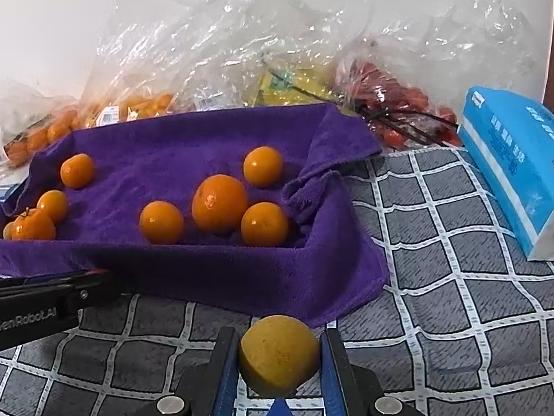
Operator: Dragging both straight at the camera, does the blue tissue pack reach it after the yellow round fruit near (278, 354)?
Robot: yes
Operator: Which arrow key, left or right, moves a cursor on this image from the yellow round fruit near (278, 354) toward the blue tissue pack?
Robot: right
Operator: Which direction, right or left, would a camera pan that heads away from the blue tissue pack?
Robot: left
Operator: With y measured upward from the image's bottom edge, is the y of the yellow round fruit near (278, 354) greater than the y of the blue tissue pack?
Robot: no
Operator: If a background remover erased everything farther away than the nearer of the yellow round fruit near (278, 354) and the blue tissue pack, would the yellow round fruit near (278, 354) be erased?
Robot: no
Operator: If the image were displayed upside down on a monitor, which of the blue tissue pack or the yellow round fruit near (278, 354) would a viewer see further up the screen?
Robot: the yellow round fruit
